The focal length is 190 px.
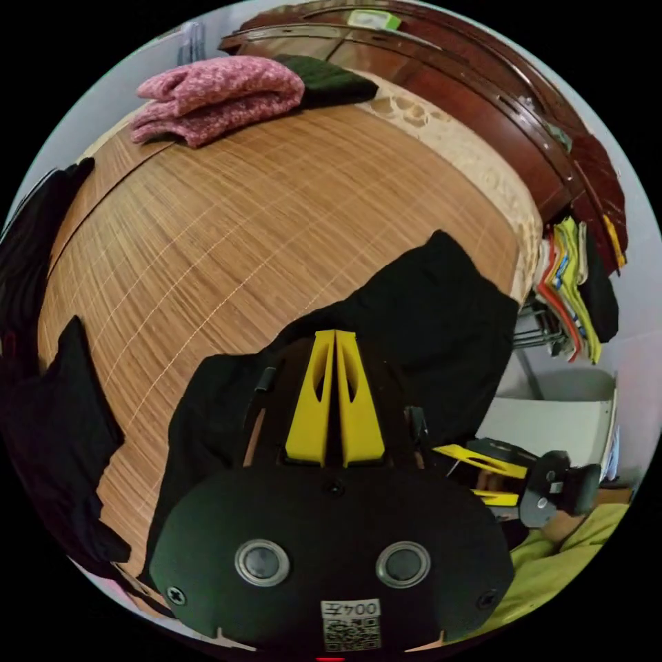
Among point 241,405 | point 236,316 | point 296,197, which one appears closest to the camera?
point 241,405

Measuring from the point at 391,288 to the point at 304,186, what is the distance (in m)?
0.192

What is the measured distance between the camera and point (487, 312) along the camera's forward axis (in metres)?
0.216

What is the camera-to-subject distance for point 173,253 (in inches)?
6.87

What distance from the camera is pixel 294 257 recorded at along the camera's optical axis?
0.206 meters

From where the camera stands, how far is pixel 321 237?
8.53 inches

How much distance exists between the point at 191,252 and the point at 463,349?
1.120 ft

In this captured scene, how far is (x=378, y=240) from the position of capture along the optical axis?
0.233 meters

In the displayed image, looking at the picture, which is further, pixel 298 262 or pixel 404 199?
pixel 404 199

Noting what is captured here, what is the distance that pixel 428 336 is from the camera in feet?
0.637

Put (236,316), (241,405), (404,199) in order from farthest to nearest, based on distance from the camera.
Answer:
(404,199) → (236,316) → (241,405)

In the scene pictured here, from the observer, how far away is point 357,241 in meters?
0.226

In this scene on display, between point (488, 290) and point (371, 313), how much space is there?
0.197 metres

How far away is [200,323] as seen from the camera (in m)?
0.174

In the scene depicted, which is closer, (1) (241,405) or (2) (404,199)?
(1) (241,405)

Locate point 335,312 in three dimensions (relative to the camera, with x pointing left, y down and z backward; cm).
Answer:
(-0.3, -2.4, -18.3)

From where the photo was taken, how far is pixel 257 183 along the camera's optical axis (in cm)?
21.1

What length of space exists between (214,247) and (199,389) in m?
0.156

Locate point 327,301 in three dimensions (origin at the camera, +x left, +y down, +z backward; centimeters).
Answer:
(0.6, -3.8, -20.6)

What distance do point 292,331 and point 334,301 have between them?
0.193 ft

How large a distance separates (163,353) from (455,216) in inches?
19.43

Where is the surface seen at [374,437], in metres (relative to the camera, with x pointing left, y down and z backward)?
(-0.015, 0.037, -0.065)
